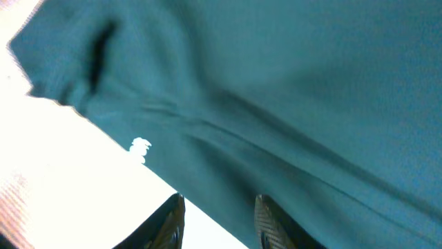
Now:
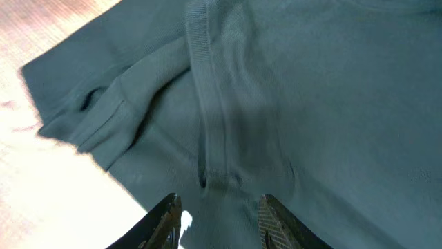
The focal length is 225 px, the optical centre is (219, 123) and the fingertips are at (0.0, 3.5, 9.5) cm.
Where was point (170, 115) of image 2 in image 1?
[118, 66]
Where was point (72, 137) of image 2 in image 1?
[49, 93]
